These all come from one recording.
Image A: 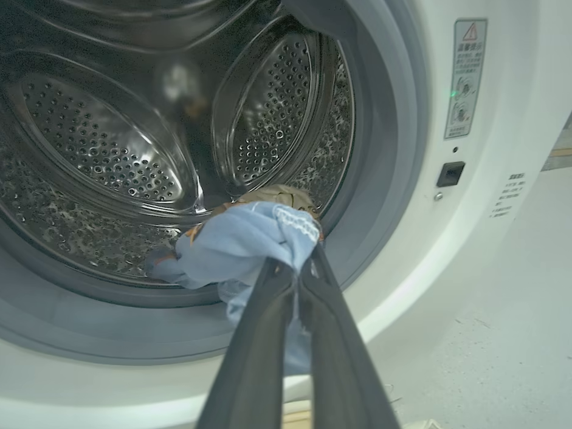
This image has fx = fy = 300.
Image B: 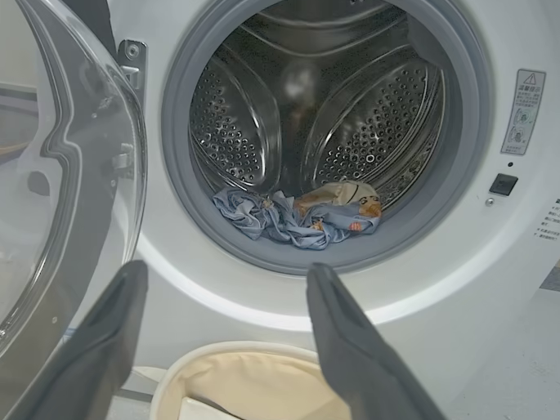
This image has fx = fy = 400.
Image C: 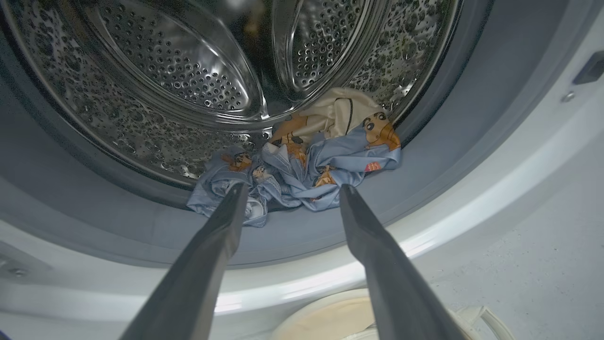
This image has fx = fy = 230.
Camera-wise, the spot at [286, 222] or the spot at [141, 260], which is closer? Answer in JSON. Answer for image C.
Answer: {"answer": "spot at [141, 260]"}
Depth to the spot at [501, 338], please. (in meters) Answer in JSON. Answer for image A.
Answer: {"answer_m": 0.662}
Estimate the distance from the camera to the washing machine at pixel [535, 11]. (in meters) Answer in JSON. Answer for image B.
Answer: {"answer_m": 0.376}
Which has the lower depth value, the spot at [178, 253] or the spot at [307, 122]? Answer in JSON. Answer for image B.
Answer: {"answer": "spot at [178, 253]"}
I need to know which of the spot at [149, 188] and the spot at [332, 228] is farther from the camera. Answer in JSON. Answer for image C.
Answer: {"answer": "spot at [332, 228]"}
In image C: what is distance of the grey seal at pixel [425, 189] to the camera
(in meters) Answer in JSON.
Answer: {"answer_m": 0.218}
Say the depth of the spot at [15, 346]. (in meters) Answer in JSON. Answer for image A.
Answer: {"answer_m": 0.210}
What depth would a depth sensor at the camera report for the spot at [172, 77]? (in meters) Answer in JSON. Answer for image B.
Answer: {"answer_m": 0.401}
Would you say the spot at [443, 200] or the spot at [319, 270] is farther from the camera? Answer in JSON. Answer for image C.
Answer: {"answer": "spot at [319, 270]"}
